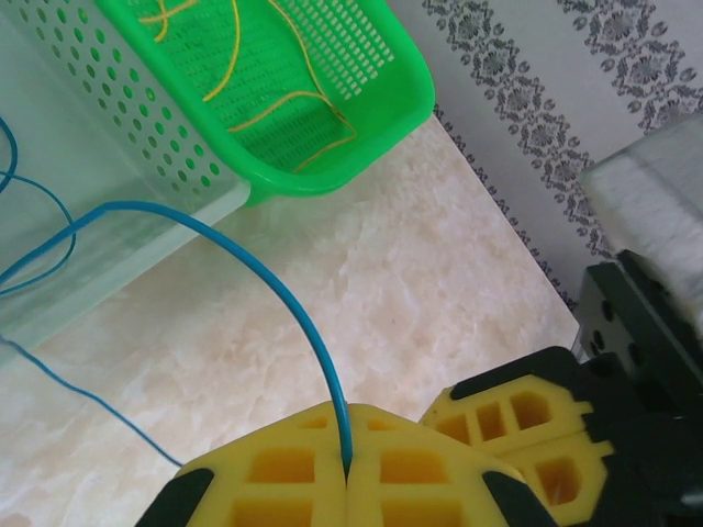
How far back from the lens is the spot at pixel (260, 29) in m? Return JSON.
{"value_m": 0.433}
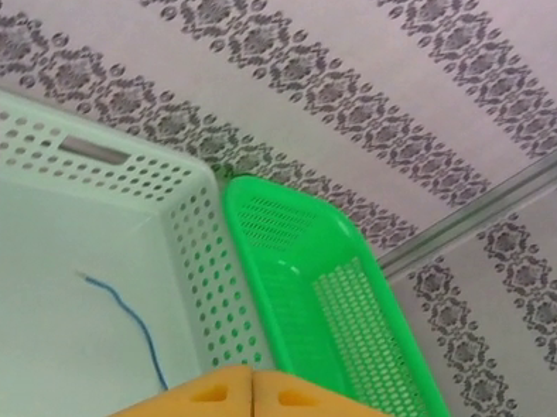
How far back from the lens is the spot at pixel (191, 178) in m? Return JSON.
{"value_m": 0.565}
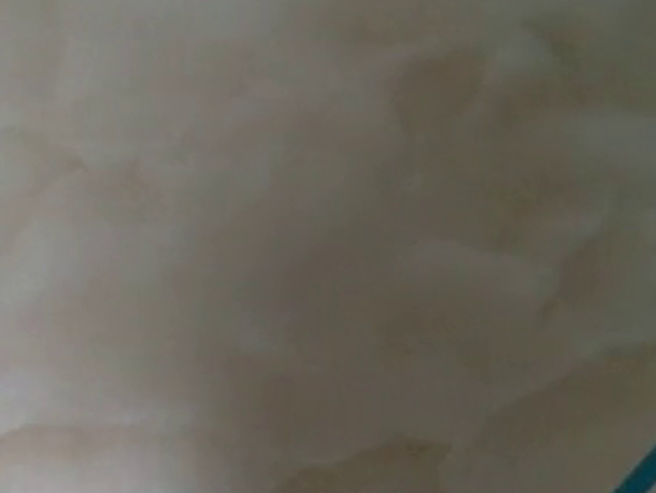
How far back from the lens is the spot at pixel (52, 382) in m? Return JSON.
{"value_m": 0.102}
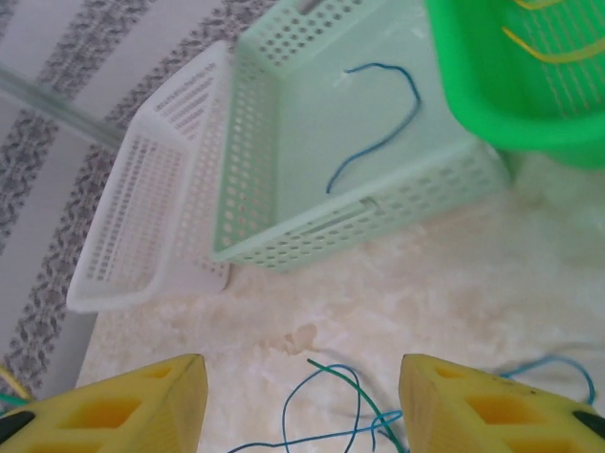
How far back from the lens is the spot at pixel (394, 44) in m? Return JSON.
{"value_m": 0.409}
